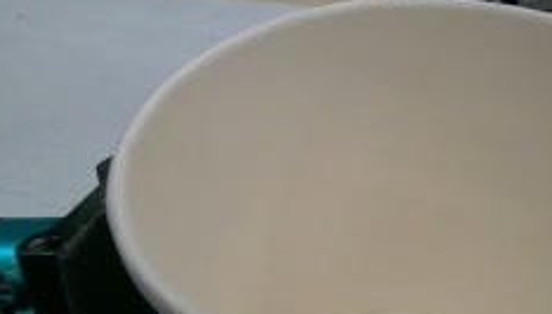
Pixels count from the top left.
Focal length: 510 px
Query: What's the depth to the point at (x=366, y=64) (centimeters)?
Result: About 9.2 cm from the camera.
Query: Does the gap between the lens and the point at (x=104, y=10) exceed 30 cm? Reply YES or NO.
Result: YES
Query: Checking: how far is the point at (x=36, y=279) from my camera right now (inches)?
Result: 2.7 in from the camera.
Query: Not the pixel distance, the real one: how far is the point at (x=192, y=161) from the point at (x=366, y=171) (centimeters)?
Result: About 3.6 cm.
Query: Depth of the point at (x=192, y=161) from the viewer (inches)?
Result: Around 3.1 in.
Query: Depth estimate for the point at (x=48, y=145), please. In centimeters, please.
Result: Roughly 25.1 cm.
